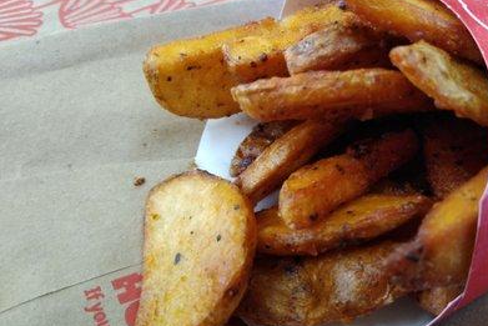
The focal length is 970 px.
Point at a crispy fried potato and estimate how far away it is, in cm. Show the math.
Pixel: (229, 61)
Edge pixels: (154, 94), (348, 11)
Apparent size = sqrt((348 - 154)^2 + (94 - 11)^2) = 211 px
Physical size: about 6.5 cm
Distance from the camera = focal length * physical size / apparent size = 970 * 6.5 / 211 = 29.9 cm
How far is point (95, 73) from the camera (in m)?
0.368
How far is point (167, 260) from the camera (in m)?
0.272
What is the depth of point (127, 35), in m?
0.380
